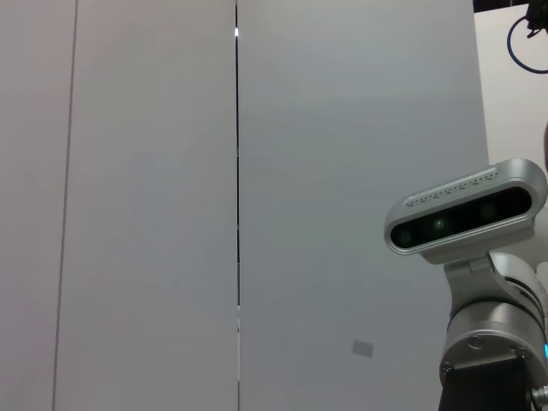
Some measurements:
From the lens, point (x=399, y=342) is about 0.798 metres away.
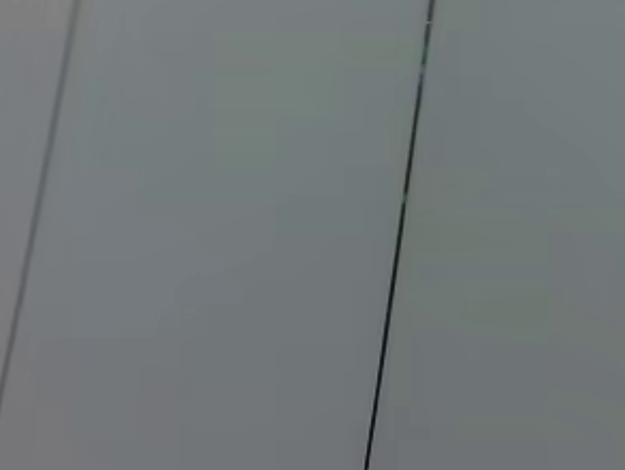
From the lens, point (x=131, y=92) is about 0.624 metres away.
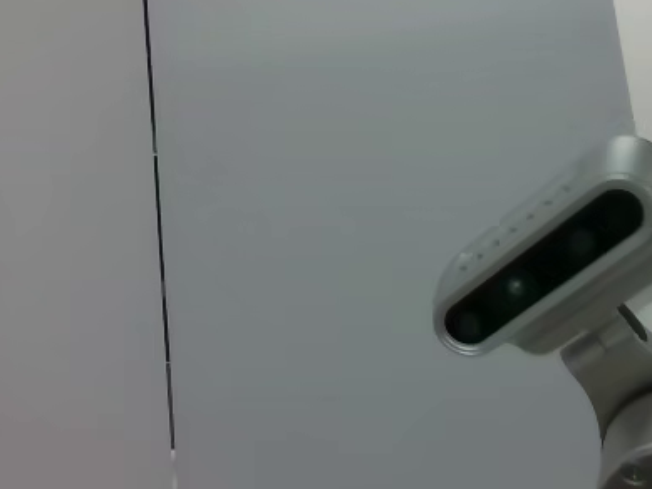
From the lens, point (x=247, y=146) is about 0.922 metres away.
